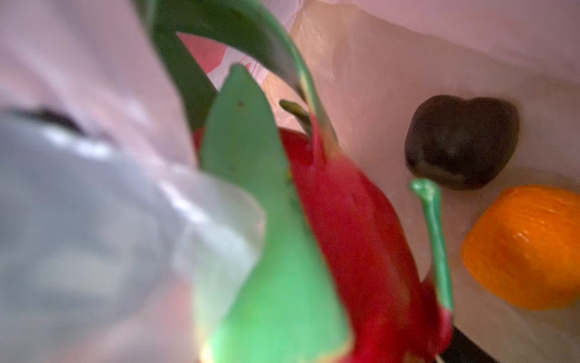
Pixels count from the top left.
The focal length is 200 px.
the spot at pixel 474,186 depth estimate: 13.9 centimetres
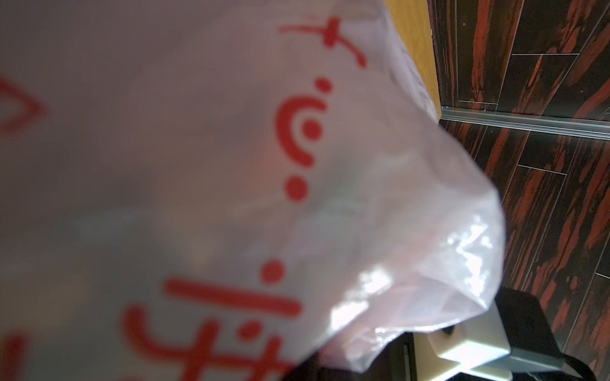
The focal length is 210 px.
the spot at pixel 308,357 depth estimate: 7.4 centimetres
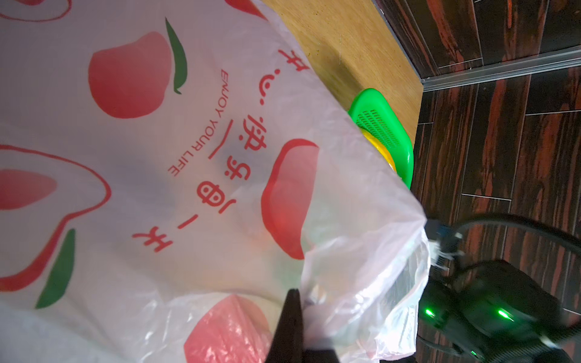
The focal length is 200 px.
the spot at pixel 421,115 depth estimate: 75.6 centimetres
